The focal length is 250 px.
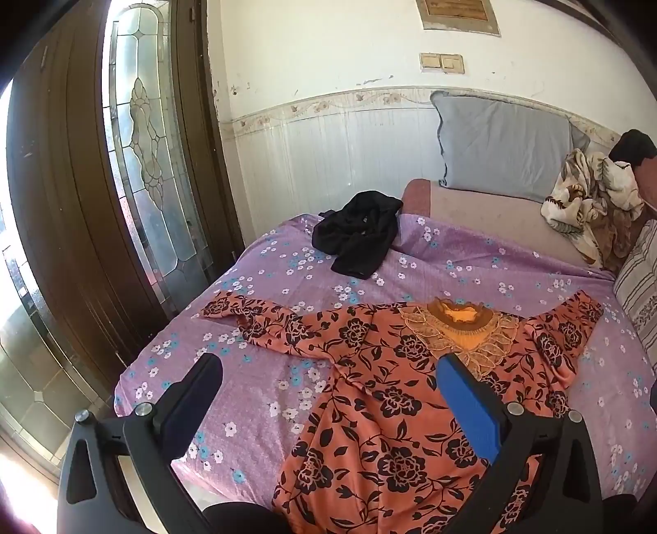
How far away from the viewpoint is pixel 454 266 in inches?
26.84

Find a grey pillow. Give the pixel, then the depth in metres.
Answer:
(501,144), 0.617 metres

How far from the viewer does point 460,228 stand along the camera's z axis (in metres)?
0.670

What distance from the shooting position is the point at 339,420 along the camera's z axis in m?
0.337

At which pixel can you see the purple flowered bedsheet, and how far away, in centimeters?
(263, 267), 79.9 centimeters

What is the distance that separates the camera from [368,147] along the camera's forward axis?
3.031 feet

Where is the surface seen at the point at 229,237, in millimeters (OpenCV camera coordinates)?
(-511, -238, 1238)

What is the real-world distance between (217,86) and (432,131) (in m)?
1.041

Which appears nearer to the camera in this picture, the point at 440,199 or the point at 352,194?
the point at 440,199

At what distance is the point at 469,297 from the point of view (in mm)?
573

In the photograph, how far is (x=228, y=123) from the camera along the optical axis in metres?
1.028

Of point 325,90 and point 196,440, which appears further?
point 325,90

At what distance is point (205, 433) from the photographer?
33.0 centimetres

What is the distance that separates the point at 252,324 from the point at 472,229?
0.666 m

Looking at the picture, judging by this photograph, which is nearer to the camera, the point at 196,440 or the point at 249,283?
the point at 196,440

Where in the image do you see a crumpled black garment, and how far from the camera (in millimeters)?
[357, 234], 749 millimeters

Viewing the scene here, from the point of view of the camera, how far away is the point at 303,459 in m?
0.281

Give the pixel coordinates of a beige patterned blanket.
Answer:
(591, 197)

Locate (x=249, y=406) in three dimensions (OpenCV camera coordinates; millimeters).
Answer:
(-133, 208, 377)

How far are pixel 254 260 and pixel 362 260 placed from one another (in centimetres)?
37.3

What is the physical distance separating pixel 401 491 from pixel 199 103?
1449 mm
